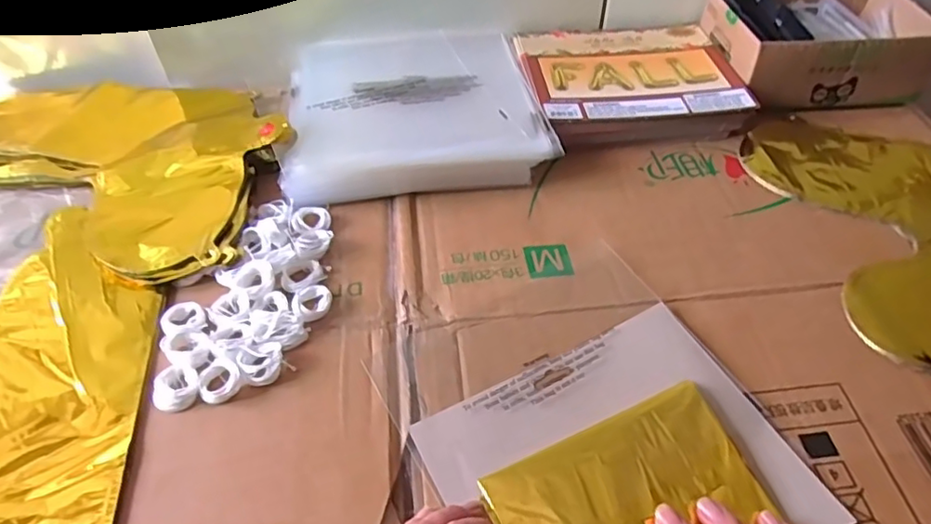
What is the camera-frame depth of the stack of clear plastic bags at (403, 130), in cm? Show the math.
Edge pixels: (280, 166), (559, 139)
Physical size parallel to the image plane ≈ 26.1 cm
Size in pixels = √((559 − 280)² + (166 − 139)²) = 280 px
Focal length ≈ 610 px
Distance = focal length × physical size ÷ size in pixels = 610 × 26.1 ÷ 280 = 56.9 cm
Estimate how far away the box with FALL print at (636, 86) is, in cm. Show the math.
Edge pixels: (534, 91), (741, 78)
Physical size parallel to the image plane ≈ 20.2 cm
Size in pixels = √((741 − 534)² + (91 − 78)²) = 207 px
Distance = focal length × physical size ÷ size in pixels = 610 × 20.2 ÷ 207 = 59.5 cm
